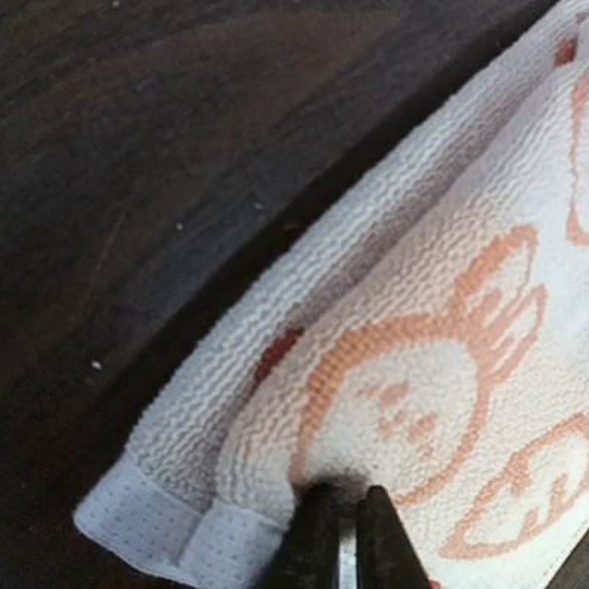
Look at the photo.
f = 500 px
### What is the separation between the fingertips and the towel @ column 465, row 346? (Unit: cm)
~4.1cm

